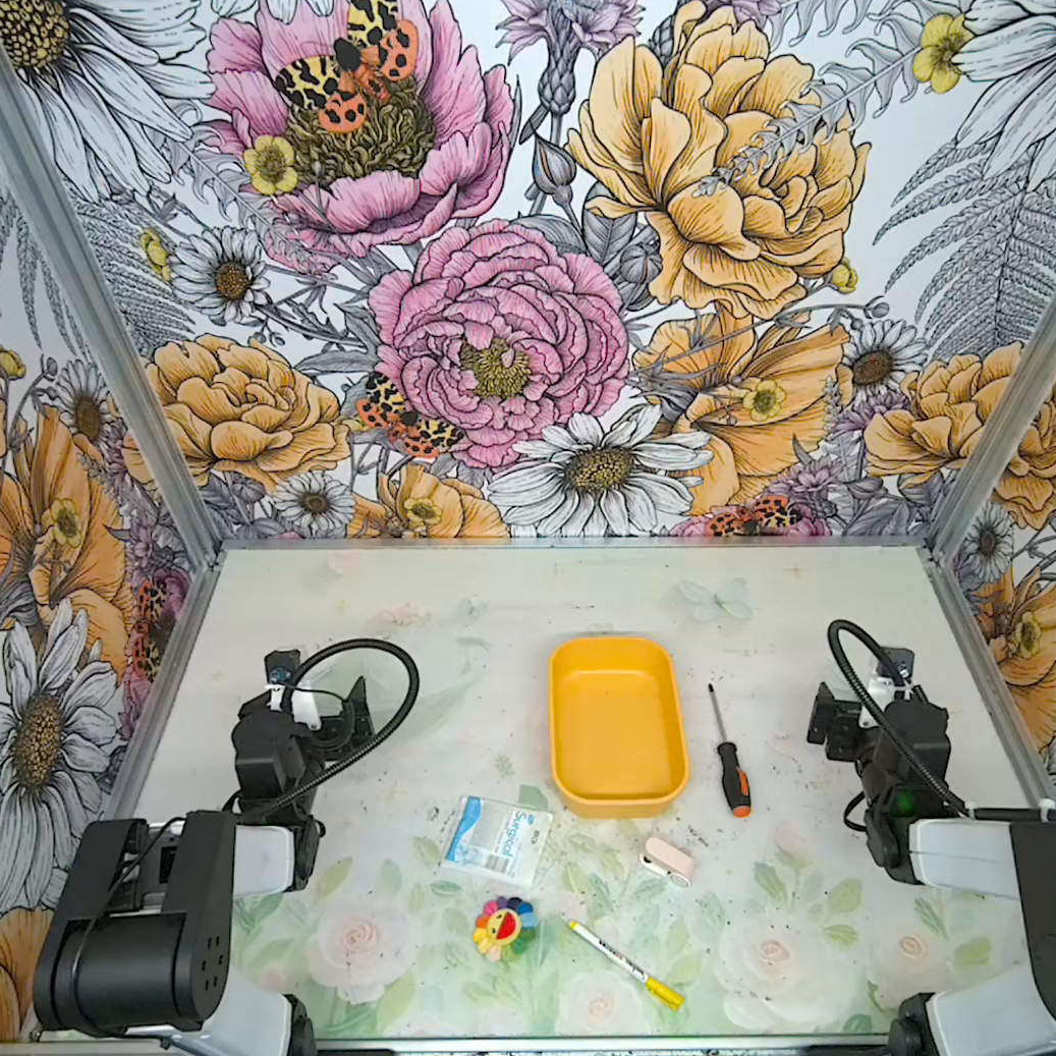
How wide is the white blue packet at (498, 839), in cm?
10.9
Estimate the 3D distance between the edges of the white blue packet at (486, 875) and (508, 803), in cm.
8.7
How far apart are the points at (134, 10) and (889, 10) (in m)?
0.73
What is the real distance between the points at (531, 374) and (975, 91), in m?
0.57
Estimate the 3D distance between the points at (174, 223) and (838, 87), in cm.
74.5
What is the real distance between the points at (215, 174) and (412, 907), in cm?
84.7
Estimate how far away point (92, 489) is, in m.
0.97
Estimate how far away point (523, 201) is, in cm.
88.5
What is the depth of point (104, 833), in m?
0.50
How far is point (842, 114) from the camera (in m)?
0.82
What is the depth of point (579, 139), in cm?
83.8
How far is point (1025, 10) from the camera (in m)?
0.76
